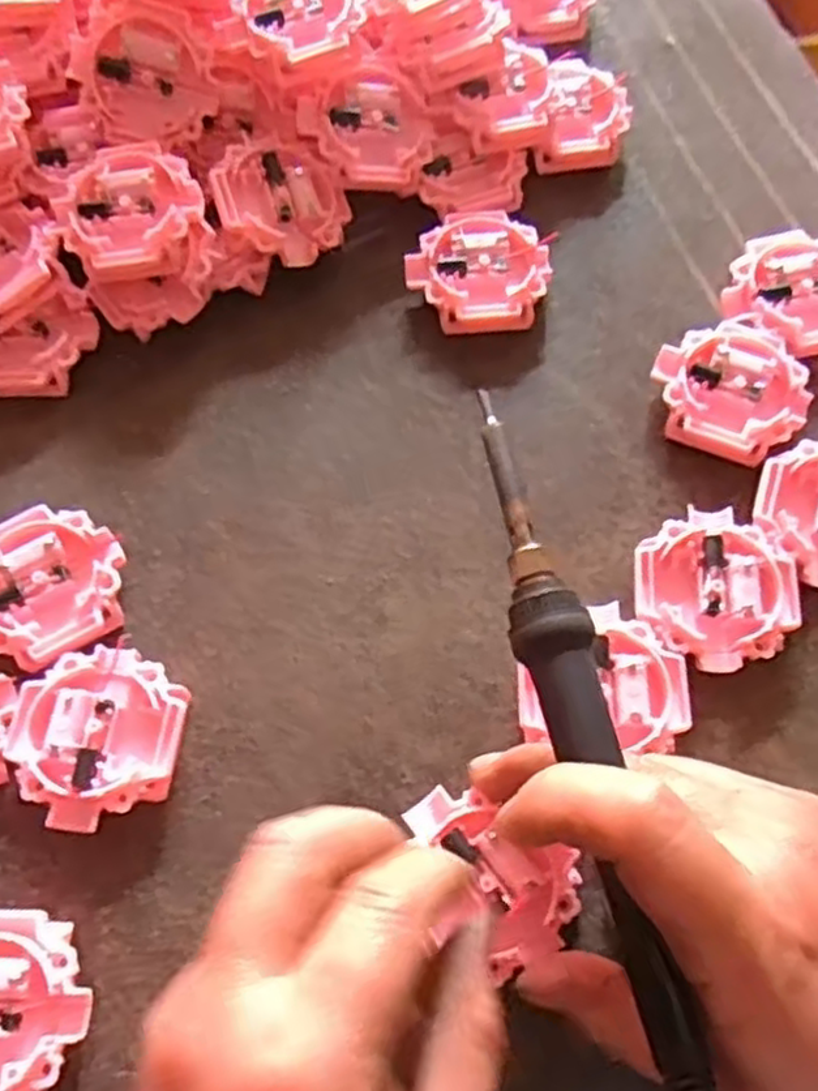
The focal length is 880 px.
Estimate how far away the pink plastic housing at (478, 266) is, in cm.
34.7
